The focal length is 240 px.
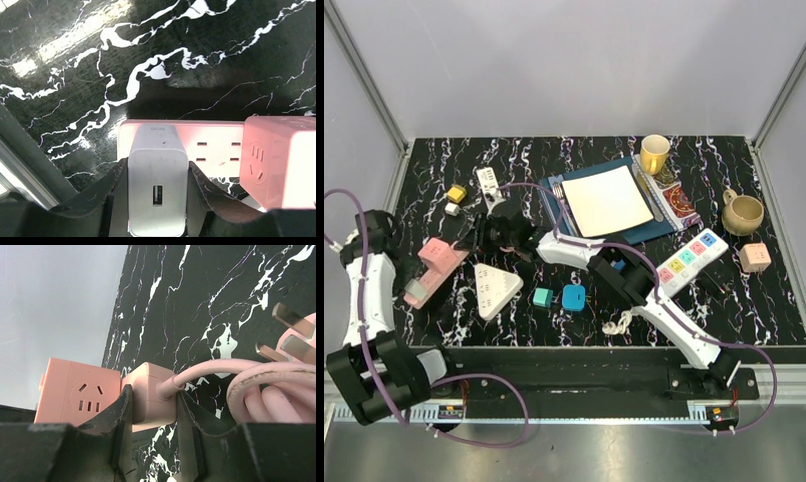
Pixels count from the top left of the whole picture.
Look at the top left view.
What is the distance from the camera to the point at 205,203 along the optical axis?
0.270 ft

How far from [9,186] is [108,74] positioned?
0.547 feet

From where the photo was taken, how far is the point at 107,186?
0.094 meters

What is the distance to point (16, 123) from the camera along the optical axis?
234 mm

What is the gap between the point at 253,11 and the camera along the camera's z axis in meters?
0.208

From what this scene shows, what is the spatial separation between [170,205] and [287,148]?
0.072 meters

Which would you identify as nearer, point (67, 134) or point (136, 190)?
point (136, 190)

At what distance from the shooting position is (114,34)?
210 mm

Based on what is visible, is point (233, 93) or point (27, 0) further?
point (233, 93)

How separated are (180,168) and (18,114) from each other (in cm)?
18.2

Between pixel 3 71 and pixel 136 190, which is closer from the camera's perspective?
pixel 136 190

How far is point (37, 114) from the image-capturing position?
0.232 metres

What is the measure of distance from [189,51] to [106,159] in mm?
137

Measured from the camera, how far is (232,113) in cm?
24.1

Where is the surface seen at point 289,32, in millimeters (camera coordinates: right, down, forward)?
(118, -77, 216)

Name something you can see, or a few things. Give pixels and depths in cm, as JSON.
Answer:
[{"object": "pink socket strip", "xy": [211, 149], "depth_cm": 19.5}, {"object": "white plug", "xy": [155, 190], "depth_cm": 12.8}]

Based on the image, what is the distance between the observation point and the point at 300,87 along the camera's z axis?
0.235m

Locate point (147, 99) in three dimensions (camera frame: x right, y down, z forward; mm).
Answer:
(-10, -18, 232)
